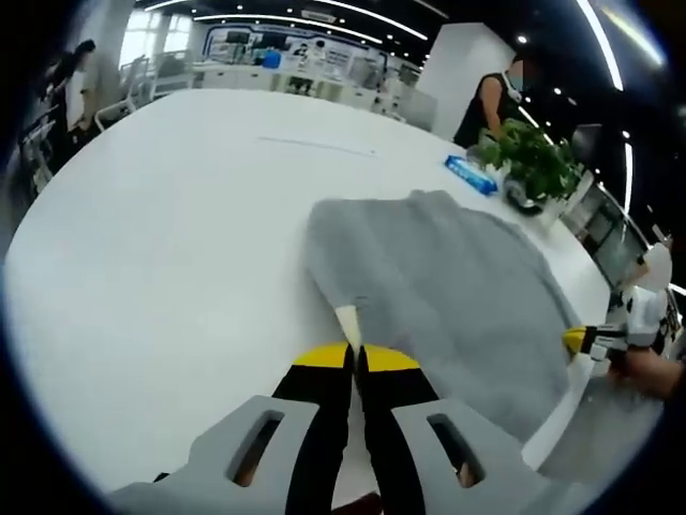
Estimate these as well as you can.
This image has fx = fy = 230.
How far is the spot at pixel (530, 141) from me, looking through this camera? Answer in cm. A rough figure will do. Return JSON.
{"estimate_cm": 48}
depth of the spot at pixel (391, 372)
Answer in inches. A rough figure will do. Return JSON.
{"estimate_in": 3}
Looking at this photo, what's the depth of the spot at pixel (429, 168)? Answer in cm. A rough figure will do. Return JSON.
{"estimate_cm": 51}
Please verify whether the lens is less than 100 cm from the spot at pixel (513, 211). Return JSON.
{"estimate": true}
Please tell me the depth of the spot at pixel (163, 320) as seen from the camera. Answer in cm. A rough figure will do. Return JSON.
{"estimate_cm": 11}
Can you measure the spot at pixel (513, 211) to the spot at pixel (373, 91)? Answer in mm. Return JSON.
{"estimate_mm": 2477}
